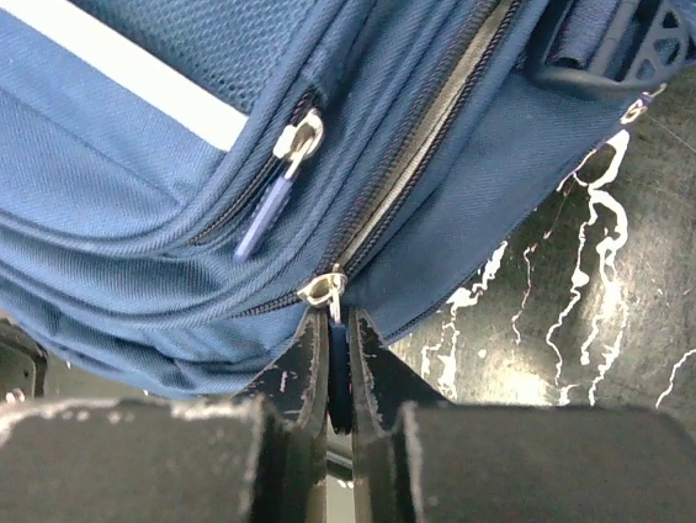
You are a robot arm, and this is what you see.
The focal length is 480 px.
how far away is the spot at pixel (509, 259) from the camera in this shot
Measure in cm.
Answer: Roughly 23.8 centimeters.
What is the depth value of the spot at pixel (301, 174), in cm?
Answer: Roughly 11.5 centimeters.
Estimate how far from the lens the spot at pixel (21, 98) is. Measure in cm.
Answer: Roughly 13.0 centimeters.
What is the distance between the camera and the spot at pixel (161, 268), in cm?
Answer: Roughly 13.3 centimeters.
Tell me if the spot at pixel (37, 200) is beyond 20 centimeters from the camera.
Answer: No.
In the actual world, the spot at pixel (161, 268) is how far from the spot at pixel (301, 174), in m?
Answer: Roughly 0.050 meters.
